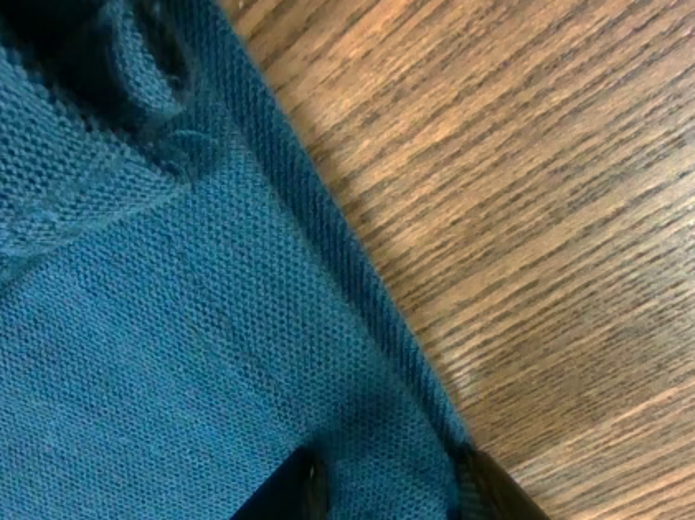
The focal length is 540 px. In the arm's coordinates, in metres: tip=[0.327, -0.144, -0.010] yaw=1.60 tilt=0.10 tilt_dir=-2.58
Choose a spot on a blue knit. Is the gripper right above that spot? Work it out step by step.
Blue knit: pixel (137, 330)
Going straight down, the gripper lands at: (390, 473)
Offset right in the picture ≈ -0.043 m
Offset up in the picture ≈ 0.025 m
Picture right, in the arm's axes = (cos(yaw), sin(yaw)) = (cos(1.60), sin(1.60)) = (-0.029, 1.000)
Picture up, in the arm's axes = (-sin(yaw), cos(yaw)) = (-1.000, -0.029)
Move = offset right * picture right + offset up * picture up = -0.043 * (-0.029, 1.000) + 0.025 * (-1.000, -0.029) = (-0.024, -0.044) m
Goal = tip + move = (0.327, -0.144) + (-0.024, -0.044) = (0.303, -0.188) m
Length of the move = sqrt((-0.024)^2 + (-0.044)^2) = 0.050 m
Lined up (within 0.02 m)? 0.050 >= 0.02, so no
